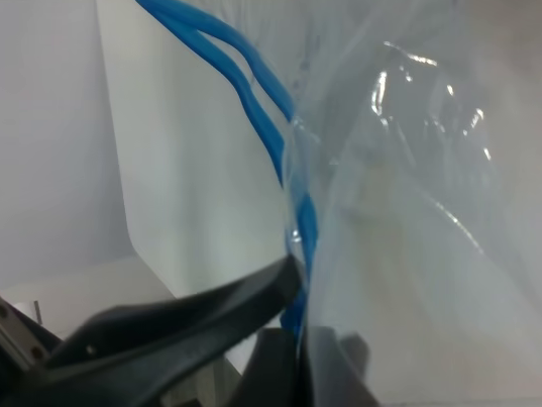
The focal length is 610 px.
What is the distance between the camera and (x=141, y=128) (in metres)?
0.699

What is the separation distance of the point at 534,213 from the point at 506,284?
38 mm

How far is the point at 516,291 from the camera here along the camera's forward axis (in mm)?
277

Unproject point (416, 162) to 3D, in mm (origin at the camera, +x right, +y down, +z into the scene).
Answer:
(74, -21, 311)

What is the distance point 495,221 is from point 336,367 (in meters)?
0.204

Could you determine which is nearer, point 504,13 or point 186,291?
point 504,13

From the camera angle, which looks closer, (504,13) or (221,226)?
(504,13)

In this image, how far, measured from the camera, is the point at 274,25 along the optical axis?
0.409 meters

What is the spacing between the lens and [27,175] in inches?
32.25

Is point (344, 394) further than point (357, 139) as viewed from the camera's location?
No

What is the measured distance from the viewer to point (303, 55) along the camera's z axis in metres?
0.381

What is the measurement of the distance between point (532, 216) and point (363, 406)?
0.203 m

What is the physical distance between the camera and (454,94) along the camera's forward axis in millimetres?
287

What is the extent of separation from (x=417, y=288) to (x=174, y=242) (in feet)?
1.329

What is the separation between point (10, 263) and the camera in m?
0.868

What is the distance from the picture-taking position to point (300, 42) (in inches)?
15.12

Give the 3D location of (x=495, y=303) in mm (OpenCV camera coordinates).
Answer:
(104, 47, 286)

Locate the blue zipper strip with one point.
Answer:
(303,227)
